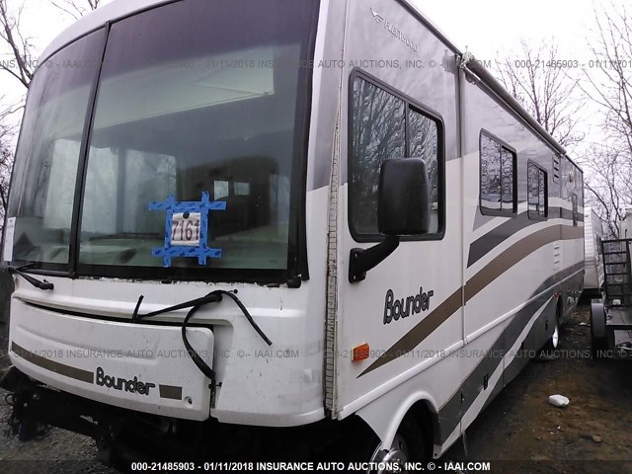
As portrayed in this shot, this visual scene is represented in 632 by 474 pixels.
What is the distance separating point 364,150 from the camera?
2.40 m

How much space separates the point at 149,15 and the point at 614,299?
6713 mm

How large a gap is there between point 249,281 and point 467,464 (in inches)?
112

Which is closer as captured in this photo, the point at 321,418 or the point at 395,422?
the point at 321,418

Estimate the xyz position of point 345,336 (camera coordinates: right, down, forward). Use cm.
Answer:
(13, 44, 211)

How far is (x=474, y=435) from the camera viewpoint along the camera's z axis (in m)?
4.42

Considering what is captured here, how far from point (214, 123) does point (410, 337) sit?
158 cm

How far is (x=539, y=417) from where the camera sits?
4.80m

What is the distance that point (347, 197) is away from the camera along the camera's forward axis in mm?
2191

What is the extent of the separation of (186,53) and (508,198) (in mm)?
3334

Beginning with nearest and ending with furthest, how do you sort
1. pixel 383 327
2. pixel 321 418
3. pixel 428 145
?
pixel 321 418 < pixel 383 327 < pixel 428 145

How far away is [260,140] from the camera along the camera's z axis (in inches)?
83.7

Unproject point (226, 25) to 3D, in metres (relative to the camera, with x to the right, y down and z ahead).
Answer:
(-0.43, -1.01, 2.27)

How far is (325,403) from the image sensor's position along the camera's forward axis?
204cm

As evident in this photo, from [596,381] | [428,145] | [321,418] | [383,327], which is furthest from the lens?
[596,381]

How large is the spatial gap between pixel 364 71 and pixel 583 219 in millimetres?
9023

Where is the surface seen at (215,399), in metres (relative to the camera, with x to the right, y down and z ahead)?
(-0.43, 0.69, 2.02)

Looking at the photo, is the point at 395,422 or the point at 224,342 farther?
the point at 395,422

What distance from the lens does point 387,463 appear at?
233 centimetres

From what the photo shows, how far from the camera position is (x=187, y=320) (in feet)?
6.69

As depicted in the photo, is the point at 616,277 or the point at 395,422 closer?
the point at 395,422

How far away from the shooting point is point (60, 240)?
259 centimetres

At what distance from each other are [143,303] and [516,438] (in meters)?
3.70
